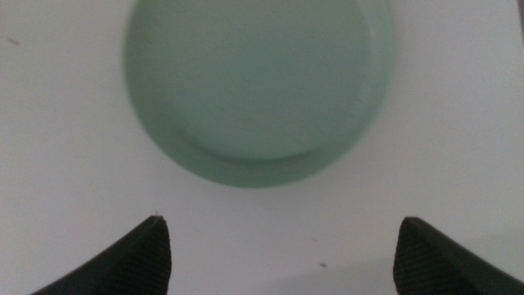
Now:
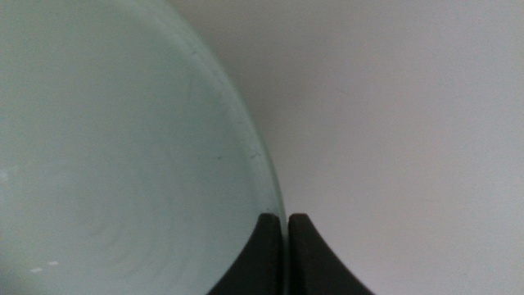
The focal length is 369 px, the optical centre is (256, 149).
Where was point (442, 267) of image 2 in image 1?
[427, 123]
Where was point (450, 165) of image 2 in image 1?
[442, 57]
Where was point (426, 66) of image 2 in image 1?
out of view
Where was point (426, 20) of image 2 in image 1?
out of view
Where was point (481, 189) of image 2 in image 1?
[456, 76]
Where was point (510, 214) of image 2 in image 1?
[470, 96]
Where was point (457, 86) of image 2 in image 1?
[452, 13]
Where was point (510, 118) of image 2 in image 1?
[476, 38]
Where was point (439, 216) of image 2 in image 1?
[431, 88]
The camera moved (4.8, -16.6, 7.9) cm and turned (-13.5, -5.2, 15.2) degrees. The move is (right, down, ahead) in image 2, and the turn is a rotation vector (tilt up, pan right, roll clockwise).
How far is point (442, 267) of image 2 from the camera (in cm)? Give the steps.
In image 1: (427, 123)
Lens distortion: small
Corrected for the turn = (427, 123) rotated by (13.5, 5.2, -15.2) degrees = (455, -25)
Parallax in y = -25 − 267 = -292 px
Pixels from centre = -25 − 149 = -174 px
Depth = (focal length × move down − pixels from centre × move ahead) ÷ parallax = (369 × (-16.6) − (-174) × 7.9) ÷ (-292) = (-6125.4 − (-1374.6)) ÷ (-292) = -4750.8 ÷ (-292) = 16.3 cm
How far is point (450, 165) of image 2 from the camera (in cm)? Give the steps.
In image 1: (442, 57)
Lens distortion: small
Corrected for the turn = (442, 57) rotated by (13.5, 5.2, -15.2) degrees = (461, -111)
Parallax in y = -111 − 165 = -276 px
Pixels from centre = -111 − 149 = -260 px
Depth = (focal length × move down − pixels from centre × move ahead) ÷ parallax = (369 × (-16.6) − (-260) × 7.9) ÷ (-276) = (-6125.4 − (-2054)) ÷ (-276) = -4071.4 ÷ (-276) = 14.8 cm
